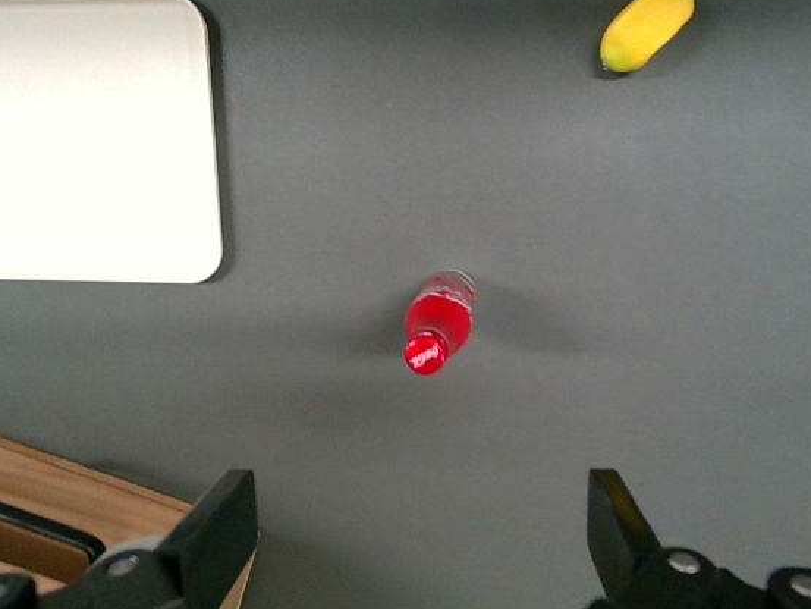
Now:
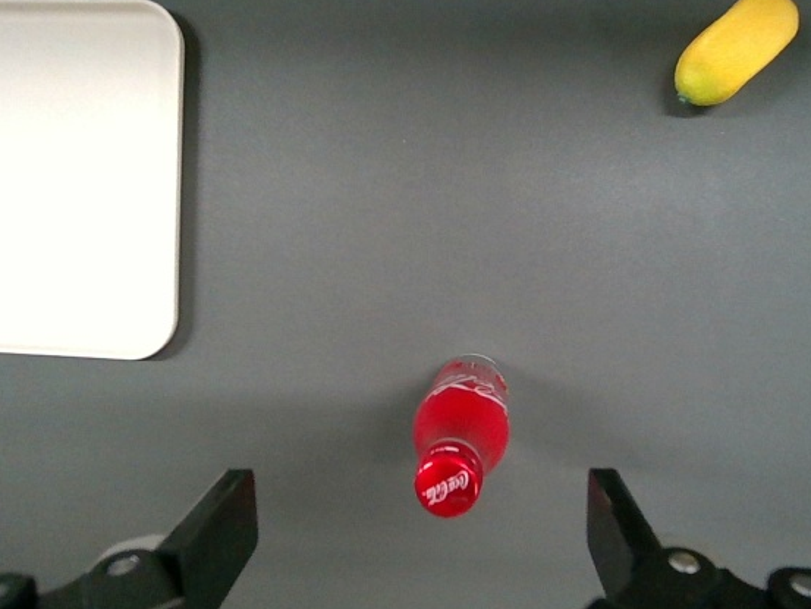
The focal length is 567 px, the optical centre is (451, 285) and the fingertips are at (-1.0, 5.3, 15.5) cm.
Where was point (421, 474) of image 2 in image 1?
[408, 350]
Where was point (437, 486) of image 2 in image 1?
[418, 355]
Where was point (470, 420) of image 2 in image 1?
[442, 316]
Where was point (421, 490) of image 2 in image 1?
[408, 359]
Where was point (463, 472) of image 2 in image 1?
[435, 347]
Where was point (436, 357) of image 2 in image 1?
[422, 272]
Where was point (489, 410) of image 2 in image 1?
[456, 309]
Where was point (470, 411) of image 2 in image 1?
[442, 311]
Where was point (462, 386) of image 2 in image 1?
[437, 294]
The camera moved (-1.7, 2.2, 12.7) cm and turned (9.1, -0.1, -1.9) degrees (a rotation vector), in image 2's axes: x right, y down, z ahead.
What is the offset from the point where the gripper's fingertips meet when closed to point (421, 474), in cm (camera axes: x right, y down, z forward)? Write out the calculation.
Same point in image 1: (408, 350)
Lens distortion: small
Corrected for the turn = (408, 350) rotated by (-9.1, 0.1, 1.9) degrees = (404, 442)
Shift in y = 442 - 474 = -32 px
Pixels from centre = 442 - 285 = 157 px
Depth = (focal length * move down - pixels from centre * move ahead) / shift = (567 * 2.2 - 157 * 12.7) / (-32) = (1247.4 - 1993.9) / (-32) = -746.5 / (-32) = 23.3 cm
Right of the camera = (x - centre x) * depth / focal length = (421 - 451) * 23.3 / 567 = -1.2 cm
Down from the camera = (y - centre y) * depth / focal length = (474 - 285) * 23.3 / 567 = 7.8 cm
Offset = (right, down, depth) - fingertips = (-1.2, 7.8, 23.3) - (-1.0, 5.3, 15.5) = (-0.2, 2.5, 7.8) cm
Between the fingers? no
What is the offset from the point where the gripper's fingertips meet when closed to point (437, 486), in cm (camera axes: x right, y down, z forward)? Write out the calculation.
Same point in image 1: (418, 355)
Lens distortion: small
Corrected for the turn = (418, 355) rotated by (-9.1, 0.1, 1.9) degrees = (414, 448)
Shift in y = 448 - 486 = -38 px
Pixels from centre = 448 - 285 = 163 px
Depth = (focal length * move down - pixels from centre * move ahead) / shift = (567 * 2.2 - 163 * 12.7) / (-38) = (1247.4 - 2070.1) / (-38) = -822.7 / (-38) = 21.7 cm
Right of the camera = (x - centre x) * depth / focal length = (437 - 451) * 21.7 / 567 = -0.5 cm
Down from the camera = (y - centre y) * depth / focal length = (486 - 285) * 21.7 / 567 = 7.7 cm
Offset = (right, down, depth) - fingertips = (-0.5, 7.7, 21.7) - (-1.0, 5.3, 15.5) = (0.5, 2.4, 6.2) cm
Between the fingers? no
